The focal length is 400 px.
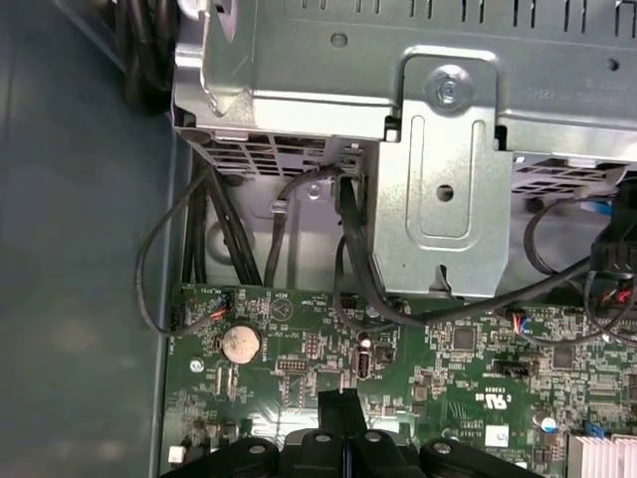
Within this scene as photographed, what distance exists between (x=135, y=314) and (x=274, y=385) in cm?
8.4

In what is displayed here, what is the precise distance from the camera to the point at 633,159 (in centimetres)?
14.4

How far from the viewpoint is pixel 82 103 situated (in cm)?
12.5

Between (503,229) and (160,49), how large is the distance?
0.13m

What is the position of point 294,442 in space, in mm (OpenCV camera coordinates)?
(-6, 52, 102)

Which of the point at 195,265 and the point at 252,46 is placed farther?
the point at 195,265

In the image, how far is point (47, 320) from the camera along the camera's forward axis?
11.5cm

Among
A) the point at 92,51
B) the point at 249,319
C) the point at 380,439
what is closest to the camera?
the point at 380,439

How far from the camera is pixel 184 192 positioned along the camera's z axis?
0.640 feet

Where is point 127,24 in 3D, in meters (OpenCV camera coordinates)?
(-0.059, -0.069, 0.123)

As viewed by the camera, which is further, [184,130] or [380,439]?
[184,130]

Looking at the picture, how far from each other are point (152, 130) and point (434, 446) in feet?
0.55

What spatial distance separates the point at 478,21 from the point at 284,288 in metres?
0.16

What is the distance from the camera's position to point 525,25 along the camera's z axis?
140 mm

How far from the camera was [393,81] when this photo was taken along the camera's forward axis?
139mm

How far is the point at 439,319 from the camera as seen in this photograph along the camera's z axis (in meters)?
0.21

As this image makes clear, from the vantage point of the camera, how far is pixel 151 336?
197 mm

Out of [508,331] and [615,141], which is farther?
[508,331]

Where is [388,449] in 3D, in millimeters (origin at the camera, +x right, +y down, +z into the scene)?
(18, 51, 98)

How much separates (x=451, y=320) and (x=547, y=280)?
5.4cm

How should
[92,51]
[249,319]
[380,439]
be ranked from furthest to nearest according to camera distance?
[249,319] → [92,51] → [380,439]

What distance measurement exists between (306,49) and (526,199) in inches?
6.70

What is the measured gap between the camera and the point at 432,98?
139 mm
